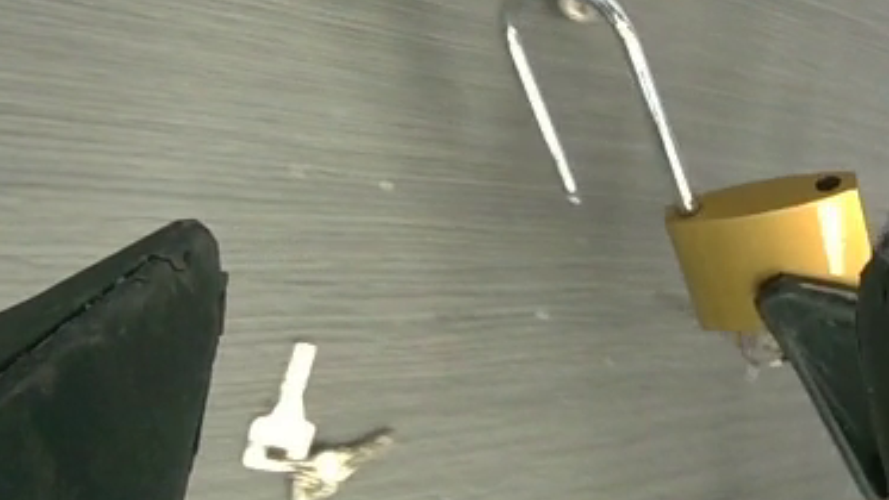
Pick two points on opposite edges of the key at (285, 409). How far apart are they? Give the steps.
Real size ≈ 4.1 cm
Opposite edges: (273, 470), (299, 344)
Size in the image = sqrt((299 - 273)^2 + (470 - 344)^2) = 129 px
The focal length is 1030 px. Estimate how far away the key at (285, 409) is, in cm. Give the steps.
Depth = focal length * real size / size in the image = 1030 * 4.1 / 129 = 32.7 cm
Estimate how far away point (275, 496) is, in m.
0.330
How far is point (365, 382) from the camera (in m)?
0.350
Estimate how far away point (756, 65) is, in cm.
49.0
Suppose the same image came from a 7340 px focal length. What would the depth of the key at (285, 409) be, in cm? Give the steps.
Depth = focal length * real size / size in the image = 7340 * 4.1 / 129 = 233.3 cm
